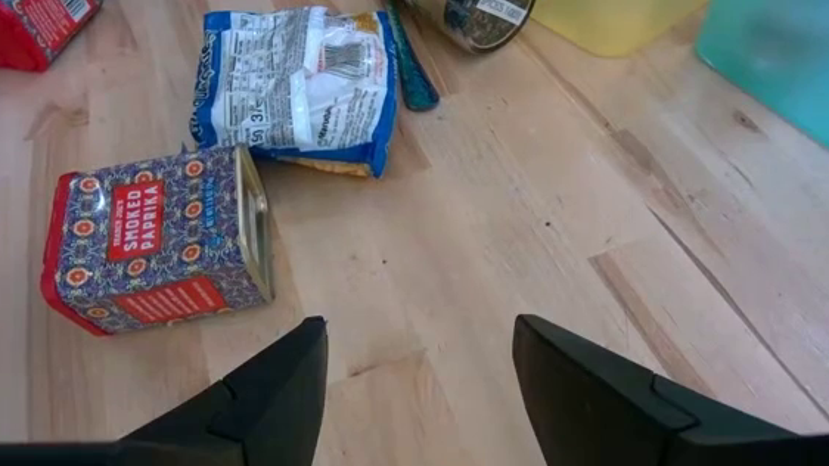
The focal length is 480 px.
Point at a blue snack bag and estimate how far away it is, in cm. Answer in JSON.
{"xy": [294, 87], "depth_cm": 24.1}
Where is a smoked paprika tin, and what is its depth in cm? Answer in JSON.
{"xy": [157, 249], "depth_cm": 18.7}
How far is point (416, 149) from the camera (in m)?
0.265
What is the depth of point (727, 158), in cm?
25.0
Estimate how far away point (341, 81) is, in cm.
24.7
